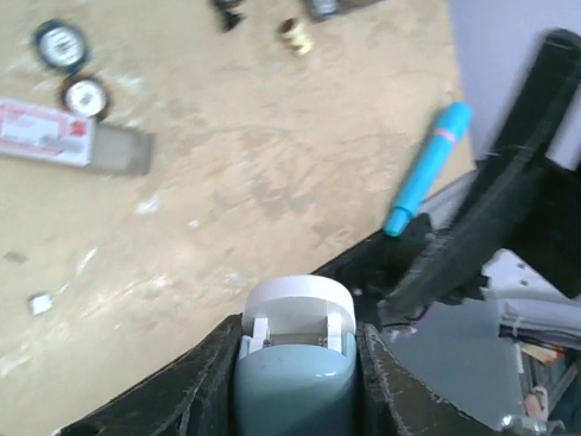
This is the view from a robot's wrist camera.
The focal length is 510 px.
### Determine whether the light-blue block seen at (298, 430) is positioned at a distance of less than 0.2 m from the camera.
yep

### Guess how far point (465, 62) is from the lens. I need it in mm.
Looks like 800 mm.

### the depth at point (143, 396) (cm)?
8.8 cm from the camera.

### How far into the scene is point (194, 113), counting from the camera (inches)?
It's 19.1 in away.

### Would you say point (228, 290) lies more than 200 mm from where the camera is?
yep

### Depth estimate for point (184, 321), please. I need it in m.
Approximately 0.480 m.

